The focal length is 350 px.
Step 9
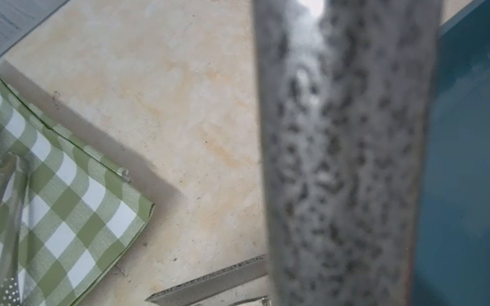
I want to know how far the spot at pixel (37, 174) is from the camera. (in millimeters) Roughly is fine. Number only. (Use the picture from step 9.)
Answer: 408
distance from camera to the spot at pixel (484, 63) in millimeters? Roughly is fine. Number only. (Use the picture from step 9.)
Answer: 295
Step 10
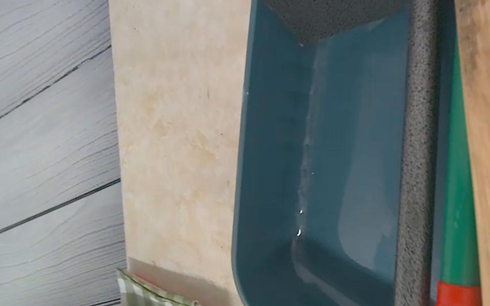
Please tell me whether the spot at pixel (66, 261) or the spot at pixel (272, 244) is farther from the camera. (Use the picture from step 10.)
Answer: spot at pixel (66, 261)
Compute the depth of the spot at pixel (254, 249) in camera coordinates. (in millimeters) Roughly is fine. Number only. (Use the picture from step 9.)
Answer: 316
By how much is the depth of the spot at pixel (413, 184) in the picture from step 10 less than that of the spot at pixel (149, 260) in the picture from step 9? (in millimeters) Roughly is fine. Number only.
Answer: 171
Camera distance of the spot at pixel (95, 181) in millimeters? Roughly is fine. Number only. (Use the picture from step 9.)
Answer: 375
